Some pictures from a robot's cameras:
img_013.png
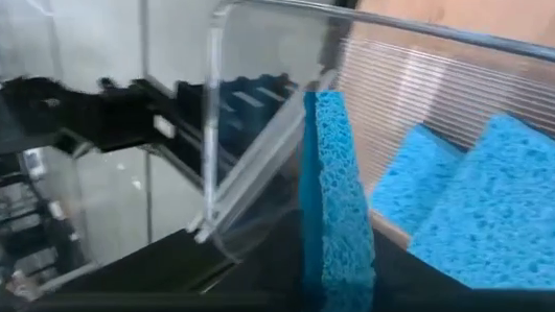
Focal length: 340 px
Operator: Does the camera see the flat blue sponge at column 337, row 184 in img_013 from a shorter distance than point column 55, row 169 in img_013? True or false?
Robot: True.
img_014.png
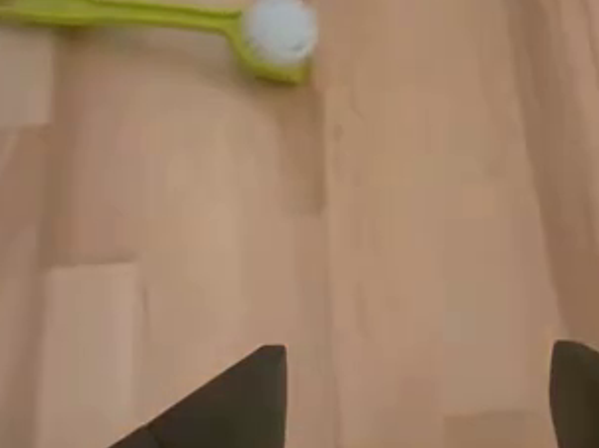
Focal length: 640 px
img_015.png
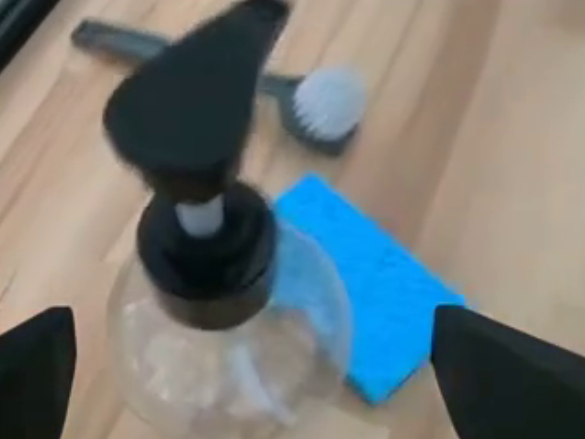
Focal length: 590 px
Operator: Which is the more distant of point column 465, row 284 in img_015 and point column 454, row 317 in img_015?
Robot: It would be point column 465, row 284 in img_015.
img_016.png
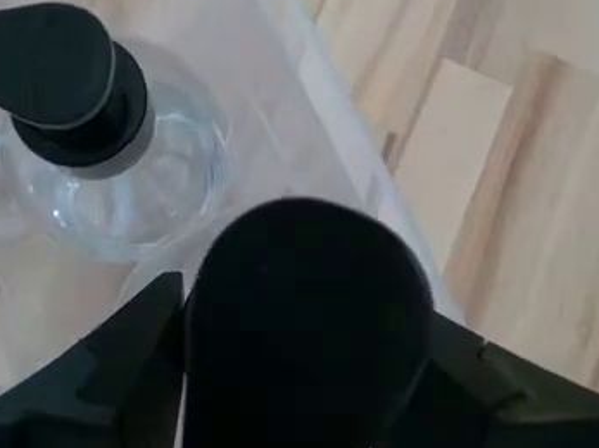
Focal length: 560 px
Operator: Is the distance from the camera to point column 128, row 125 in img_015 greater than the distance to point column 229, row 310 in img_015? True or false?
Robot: False.
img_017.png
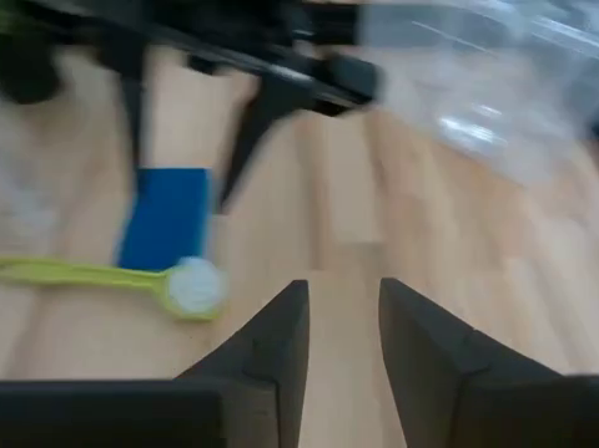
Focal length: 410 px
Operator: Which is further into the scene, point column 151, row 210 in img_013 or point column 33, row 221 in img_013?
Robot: I'd go with point column 33, row 221 in img_013.
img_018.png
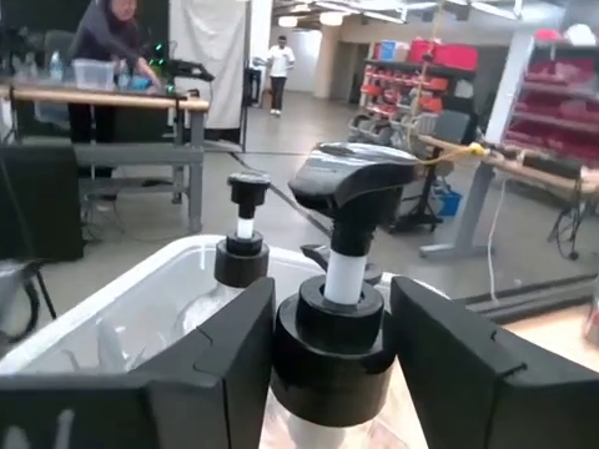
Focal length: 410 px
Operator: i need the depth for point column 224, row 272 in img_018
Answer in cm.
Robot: Depth: 23 cm.
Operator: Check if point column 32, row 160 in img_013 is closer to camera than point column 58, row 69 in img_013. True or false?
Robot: False.
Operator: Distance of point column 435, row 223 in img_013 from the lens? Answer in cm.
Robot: The camera is 19 cm from point column 435, row 223 in img_013.
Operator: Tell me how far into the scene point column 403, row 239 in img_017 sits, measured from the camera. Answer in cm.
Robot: It's 34 cm away.
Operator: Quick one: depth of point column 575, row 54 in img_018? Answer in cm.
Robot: Depth: 437 cm.
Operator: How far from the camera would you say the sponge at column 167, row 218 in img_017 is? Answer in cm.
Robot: It's roughly 33 cm from the lens.
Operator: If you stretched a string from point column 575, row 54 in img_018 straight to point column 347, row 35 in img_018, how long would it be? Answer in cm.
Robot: About 266 cm, straight-line.
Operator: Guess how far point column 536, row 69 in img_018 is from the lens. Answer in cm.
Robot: Its depth is about 473 cm.
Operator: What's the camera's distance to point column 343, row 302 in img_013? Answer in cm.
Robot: The camera is 6 cm from point column 343, row 302 in img_013.
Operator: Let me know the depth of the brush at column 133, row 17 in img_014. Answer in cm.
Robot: Its depth is about 36 cm.
